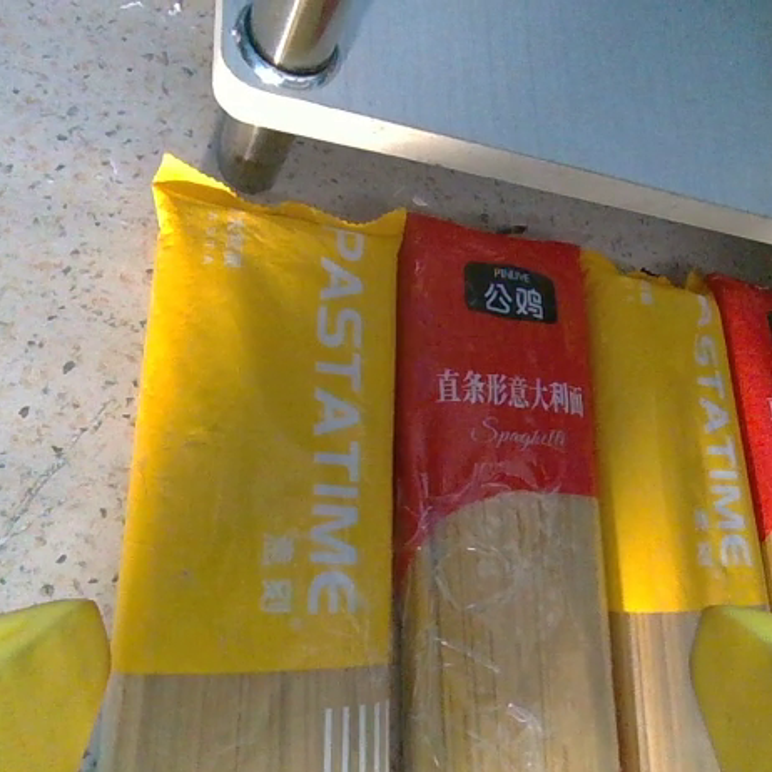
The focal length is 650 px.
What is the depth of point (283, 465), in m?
0.20
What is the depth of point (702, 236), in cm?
33.9
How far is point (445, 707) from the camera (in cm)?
20.1
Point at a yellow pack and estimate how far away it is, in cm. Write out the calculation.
Position in the image: (256, 568)
Edge pixels: (251, 671), (265, 208)
Apparent size = √((265 − 251)² + (671 − 208)²) = 463 px
Real size ≈ 14.3 cm
Depth = focal length × real size / apparent size = 650 × 14.3 / 463 = 20.1 cm
